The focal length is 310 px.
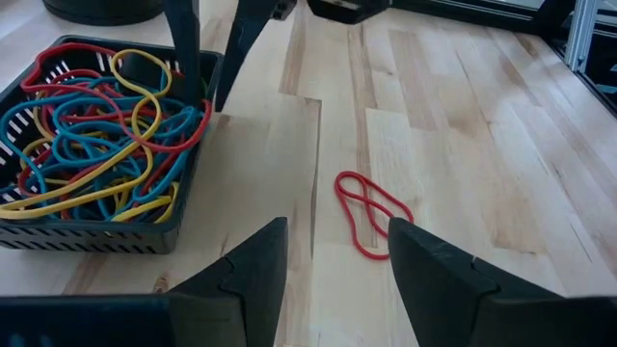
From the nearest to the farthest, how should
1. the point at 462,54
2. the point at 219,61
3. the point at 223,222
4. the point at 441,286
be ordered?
1. the point at 441,286
2. the point at 223,222
3. the point at 219,61
4. the point at 462,54

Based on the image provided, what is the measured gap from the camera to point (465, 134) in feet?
1.003

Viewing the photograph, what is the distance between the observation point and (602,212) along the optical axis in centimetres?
26.4

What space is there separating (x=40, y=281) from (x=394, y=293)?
19.5 centimetres

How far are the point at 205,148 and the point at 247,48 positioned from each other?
0.093 meters

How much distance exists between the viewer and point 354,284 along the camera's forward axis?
7.42 inches

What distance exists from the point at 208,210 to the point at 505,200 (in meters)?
0.232

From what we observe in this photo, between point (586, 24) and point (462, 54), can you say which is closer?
point (462, 54)

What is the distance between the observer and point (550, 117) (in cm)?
35.4

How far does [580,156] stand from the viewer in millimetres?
312

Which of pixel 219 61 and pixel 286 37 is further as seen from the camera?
pixel 286 37

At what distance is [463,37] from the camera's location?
46.4 cm

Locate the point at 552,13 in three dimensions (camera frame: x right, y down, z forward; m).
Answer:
(0.387, -0.260, 0.495)

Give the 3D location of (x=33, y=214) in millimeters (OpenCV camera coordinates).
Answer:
(-123, 17, 137)

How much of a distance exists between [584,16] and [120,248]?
2.100 feet

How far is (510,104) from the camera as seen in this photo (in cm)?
35.7

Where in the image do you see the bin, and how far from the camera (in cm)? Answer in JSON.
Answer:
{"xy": [97, 145], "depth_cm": 16.4}

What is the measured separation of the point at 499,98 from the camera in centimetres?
36.2
